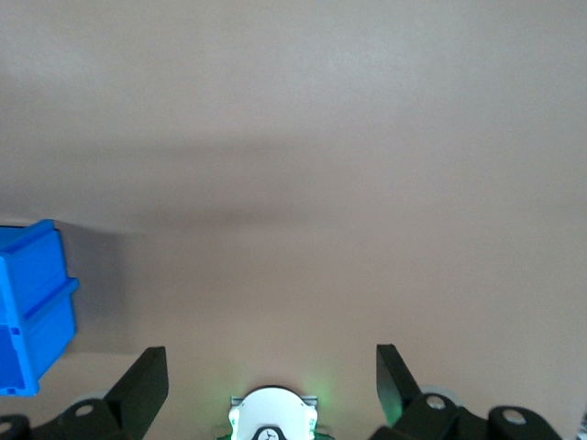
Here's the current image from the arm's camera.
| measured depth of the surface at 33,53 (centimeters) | 53.5 |
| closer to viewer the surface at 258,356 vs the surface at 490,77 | surface at 490,77 |
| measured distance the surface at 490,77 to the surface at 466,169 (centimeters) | 14.3 |
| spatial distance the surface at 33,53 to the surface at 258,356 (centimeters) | 64.5 |
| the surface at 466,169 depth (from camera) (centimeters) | 58.7 |
